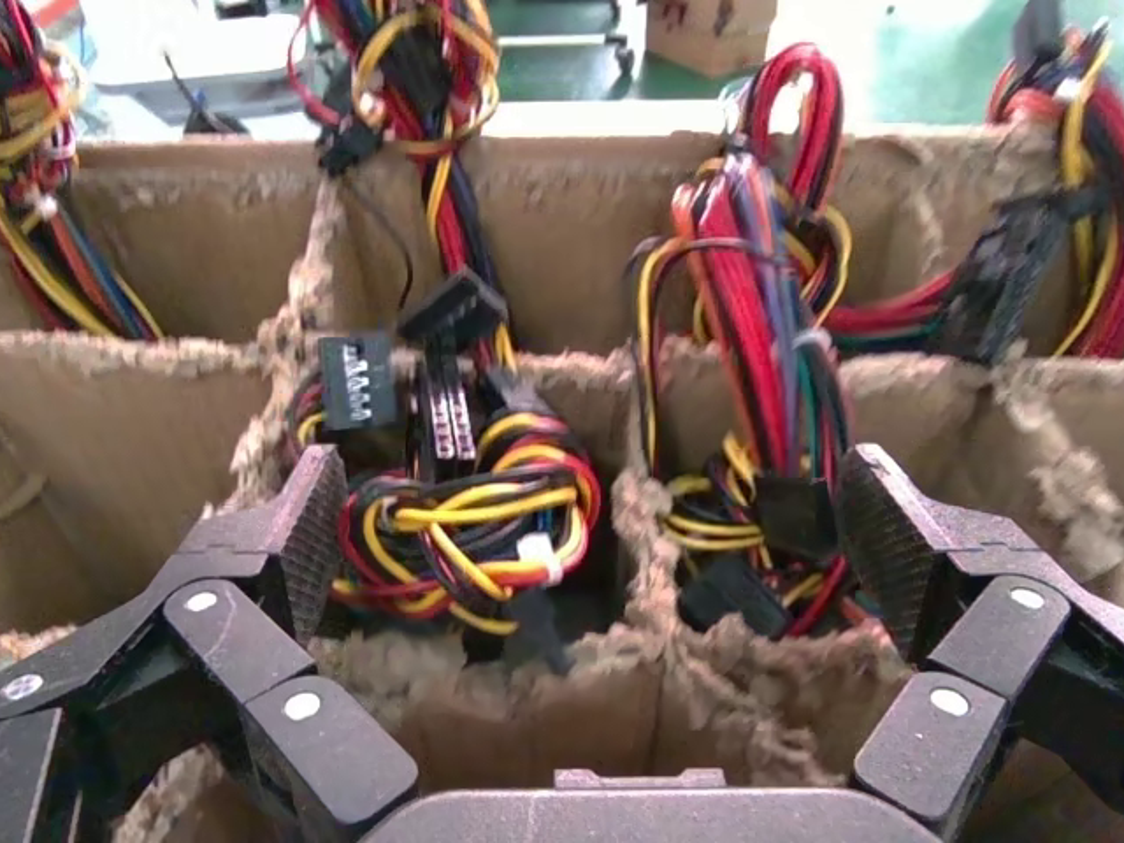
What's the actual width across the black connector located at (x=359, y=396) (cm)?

~1.6 centimetres

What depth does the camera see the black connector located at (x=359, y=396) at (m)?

~0.175 metres

